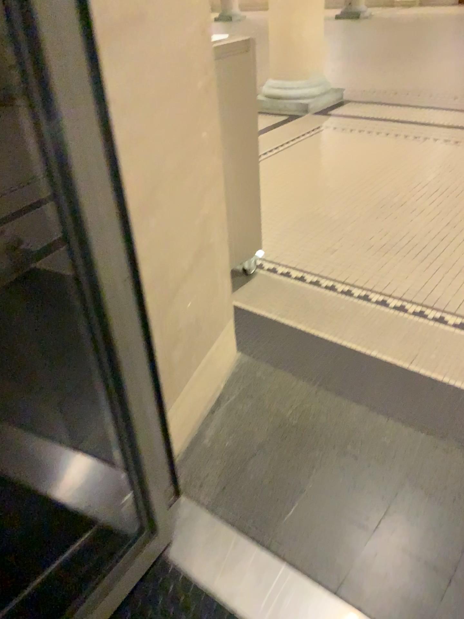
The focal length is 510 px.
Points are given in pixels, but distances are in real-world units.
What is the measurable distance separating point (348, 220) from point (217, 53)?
145 cm

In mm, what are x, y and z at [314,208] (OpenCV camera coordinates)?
(503, -573, 3111)

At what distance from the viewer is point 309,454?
1537 mm

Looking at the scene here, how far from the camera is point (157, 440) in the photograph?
1231 millimetres

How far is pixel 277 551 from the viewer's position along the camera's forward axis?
1284mm

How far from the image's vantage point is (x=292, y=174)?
3.63 meters

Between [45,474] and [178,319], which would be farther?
[178,319]

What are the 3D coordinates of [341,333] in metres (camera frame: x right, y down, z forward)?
(0.44, 0.12, 2.04)

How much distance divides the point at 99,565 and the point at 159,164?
1011 millimetres

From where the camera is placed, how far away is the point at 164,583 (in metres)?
1.25

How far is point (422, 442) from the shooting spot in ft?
5.11

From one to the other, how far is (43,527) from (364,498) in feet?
2.70

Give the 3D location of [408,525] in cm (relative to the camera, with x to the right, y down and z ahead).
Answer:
(46, 57, 132)

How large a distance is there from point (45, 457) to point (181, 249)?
2.03ft

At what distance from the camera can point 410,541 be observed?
4.20ft

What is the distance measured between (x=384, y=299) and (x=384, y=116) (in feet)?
11.0

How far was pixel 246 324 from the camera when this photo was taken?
6.90 feet

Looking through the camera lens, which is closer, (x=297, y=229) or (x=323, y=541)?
(x=323, y=541)

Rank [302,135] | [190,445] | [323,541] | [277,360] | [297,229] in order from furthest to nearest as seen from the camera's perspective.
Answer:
[302,135] > [297,229] > [277,360] > [190,445] > [323,541]

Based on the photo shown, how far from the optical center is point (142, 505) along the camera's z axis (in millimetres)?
1186

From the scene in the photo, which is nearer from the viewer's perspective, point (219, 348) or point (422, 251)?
point (219, 348)

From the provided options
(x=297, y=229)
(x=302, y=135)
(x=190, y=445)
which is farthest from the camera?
(x=302, y=135)

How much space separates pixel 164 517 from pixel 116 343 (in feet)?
1.79
